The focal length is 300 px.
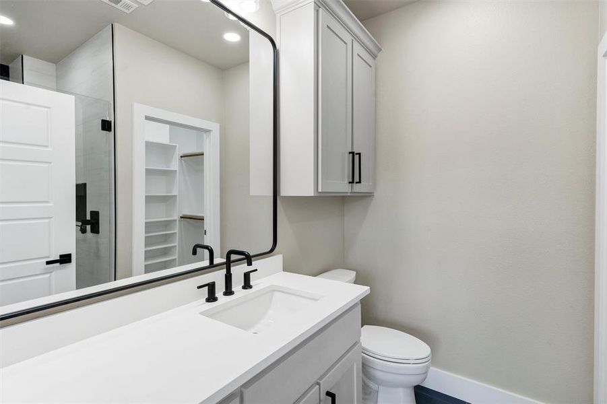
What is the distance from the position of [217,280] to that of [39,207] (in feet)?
2.29

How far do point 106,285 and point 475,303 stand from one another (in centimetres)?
194

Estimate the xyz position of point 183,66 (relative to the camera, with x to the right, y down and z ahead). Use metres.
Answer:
(-0.48, -0.54, 1.20)

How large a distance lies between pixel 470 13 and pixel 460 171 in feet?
3.17

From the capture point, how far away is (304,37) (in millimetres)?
1509

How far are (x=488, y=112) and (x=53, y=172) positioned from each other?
2.08 meters

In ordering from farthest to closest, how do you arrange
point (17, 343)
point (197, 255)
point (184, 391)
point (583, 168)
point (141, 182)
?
point (583, 168), point (197, 255), point (141, 182), point (17, 343), point (184, 391)

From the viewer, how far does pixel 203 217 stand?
4.18ft

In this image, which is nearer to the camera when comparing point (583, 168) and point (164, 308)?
point (164, 308)

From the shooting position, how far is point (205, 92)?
1.28 meters

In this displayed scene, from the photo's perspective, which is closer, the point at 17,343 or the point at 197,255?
the point at 17,343

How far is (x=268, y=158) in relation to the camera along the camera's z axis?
1.58 m

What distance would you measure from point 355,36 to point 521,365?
2158 mm

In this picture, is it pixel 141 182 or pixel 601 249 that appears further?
pixel 601 249

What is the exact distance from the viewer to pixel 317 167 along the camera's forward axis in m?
1.50

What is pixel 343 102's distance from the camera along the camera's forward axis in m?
1.70

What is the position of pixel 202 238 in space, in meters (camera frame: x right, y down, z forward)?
(-0.43, 0.15, 1.27)

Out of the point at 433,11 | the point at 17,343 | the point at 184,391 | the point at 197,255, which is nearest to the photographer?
the point at 184,391

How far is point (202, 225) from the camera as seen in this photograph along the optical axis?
1.27m

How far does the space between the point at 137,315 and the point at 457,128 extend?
1949 millimetres

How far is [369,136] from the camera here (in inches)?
80.4

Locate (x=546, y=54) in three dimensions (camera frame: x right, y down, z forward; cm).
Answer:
(133, -81, 164)

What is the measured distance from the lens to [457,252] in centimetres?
189
